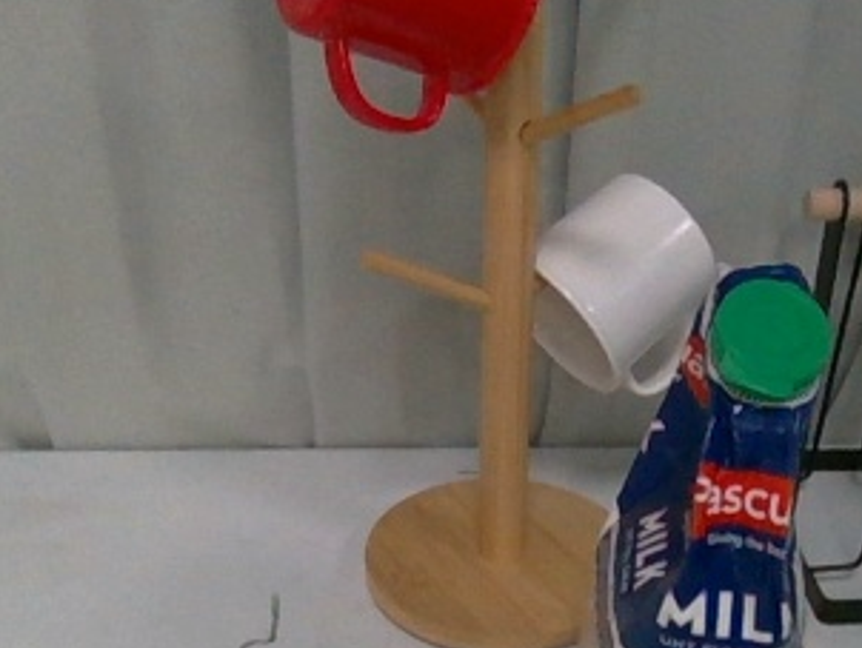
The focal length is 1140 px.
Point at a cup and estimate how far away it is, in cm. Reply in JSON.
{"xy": [626, 266], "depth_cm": 45.8}
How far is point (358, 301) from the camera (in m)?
0.557
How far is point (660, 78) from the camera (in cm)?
50.1
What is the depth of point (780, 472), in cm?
29.3
